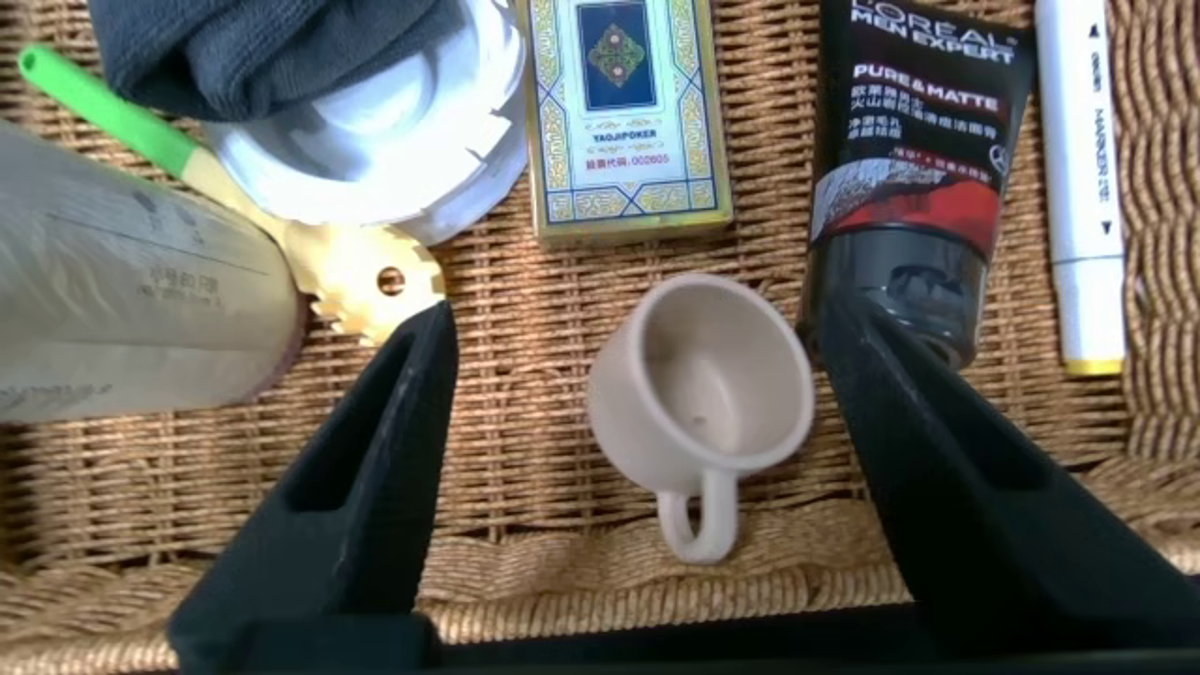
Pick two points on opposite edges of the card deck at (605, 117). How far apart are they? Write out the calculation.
Actual size ≈ 6.1 cm
Endpoints: (526, 124), (719, 109)
Size in the image = √((719 - 526)² + (124 - 109)²) = 194 px
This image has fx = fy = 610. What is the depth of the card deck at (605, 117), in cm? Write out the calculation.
Distance = focal length × actual size / size in the image = 610 × 6.1 / 194 = 19.2 cm
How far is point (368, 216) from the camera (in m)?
0.17
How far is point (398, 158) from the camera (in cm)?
19.3
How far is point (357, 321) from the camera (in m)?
0.20
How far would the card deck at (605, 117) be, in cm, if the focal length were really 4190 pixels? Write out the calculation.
Distance = focal length × actual size / size in the image = 4190 × 6.1 / 194 = 131.7 cm
